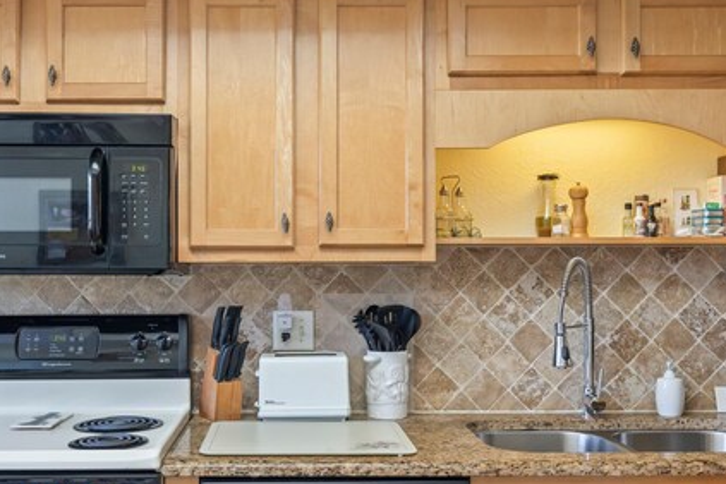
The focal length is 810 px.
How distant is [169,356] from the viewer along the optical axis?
2369 millimetres

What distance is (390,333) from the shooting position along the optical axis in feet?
7.72

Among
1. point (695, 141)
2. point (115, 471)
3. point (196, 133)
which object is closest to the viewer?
point (115, 471)

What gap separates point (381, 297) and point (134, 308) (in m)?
0.76

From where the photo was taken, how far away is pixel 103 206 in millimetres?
2080

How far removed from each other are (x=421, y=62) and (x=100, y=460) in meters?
1.31

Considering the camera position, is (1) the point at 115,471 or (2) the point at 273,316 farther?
(2) the point at 273,316

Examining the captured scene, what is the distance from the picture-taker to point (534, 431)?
240cm

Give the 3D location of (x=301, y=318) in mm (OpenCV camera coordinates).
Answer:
(-191, 235, 2468)

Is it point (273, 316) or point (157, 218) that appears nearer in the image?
point (157, 218)

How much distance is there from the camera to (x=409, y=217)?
2204 millimetres

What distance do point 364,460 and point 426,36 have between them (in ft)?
3.75

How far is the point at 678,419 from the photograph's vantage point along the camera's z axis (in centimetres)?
246

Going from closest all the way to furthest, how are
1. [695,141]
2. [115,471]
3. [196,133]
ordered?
[115,471] → [196,133] → [695,141]

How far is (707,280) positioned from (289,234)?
4.38ft

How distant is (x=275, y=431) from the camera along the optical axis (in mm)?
2130

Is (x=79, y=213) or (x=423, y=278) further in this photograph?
(x=423, y=278)

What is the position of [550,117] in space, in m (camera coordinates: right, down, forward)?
(0.50, -0.33, 2.24)

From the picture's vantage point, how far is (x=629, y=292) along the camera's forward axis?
2.57 m

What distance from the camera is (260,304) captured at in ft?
8.12

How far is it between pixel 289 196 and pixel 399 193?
0.30 meters

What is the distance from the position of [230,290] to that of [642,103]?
4.23 feet

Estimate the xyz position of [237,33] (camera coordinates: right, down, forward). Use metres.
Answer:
(-0.34, -0.56, 2.19)
